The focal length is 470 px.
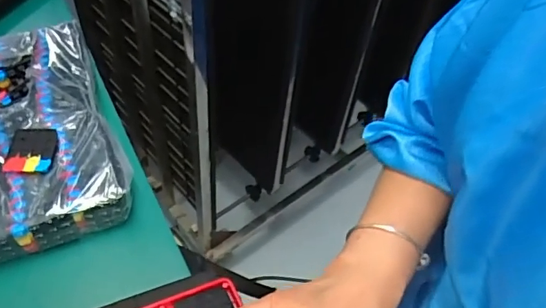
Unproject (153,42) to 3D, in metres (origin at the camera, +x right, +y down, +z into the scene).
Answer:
(-0.218, -0.202, 0.821)

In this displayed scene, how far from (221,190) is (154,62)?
2.249 ft

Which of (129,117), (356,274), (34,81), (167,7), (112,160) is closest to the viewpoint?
(356,274)

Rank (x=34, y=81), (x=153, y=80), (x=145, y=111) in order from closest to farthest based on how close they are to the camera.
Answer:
(x=34, y=81)
(x=153, y=80)
(x=145, y=111)

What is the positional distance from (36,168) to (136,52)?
54.5cm

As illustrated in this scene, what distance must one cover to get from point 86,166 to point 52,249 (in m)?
0.09

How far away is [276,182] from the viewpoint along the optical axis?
47.20 inches

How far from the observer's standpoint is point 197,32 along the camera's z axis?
0.77m

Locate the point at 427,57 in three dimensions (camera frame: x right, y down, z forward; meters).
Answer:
(0.133, -0.086, 0.448)

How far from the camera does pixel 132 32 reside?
884 millimetres

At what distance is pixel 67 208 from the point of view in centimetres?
40.2

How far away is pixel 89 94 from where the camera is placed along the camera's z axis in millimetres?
501

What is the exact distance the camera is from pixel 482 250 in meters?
0.33

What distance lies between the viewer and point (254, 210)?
1262mm

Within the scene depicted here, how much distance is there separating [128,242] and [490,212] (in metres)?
0.31

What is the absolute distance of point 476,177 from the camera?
312mm

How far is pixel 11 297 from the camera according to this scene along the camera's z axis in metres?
0.39

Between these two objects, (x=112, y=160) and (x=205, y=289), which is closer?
(x=205, y=289)

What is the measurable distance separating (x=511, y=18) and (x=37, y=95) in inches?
17.54

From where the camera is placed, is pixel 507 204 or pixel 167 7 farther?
pixel 167 7

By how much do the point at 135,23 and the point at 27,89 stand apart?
38.8 centimetres

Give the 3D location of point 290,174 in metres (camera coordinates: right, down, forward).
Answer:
(0.040, 0.057, 1.327)

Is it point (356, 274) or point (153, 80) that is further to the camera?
point (153, 80)
